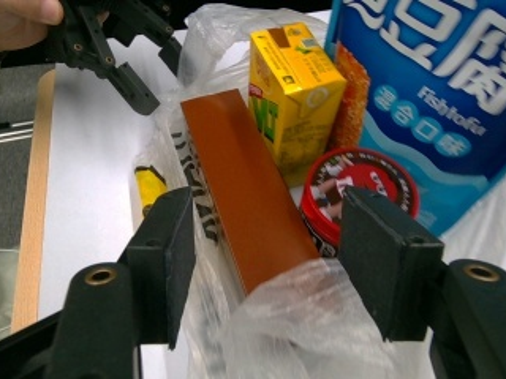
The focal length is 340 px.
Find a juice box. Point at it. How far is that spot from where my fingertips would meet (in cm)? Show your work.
Where the fingertips would meet: pixel (265, 216), depth: about 11.2 cm
Juice box: pixel (298, 82), depth: about 20.1 cm
Ahead = object depth - fingertip depth = 20.1 - 11.2 = 8.9 cm
Right of the fingertips: about 2.7 cm
Down from the fingertips: about -7.2 cm
Distance = sqrt(ahead^2 + right^2 + down^2) = sqrt(8.9^2 + 2.7^2 + (-7.2)^2) = 11.8 cm
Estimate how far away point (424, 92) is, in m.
0.182
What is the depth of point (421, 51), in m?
0.178
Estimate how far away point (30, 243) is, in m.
0.276
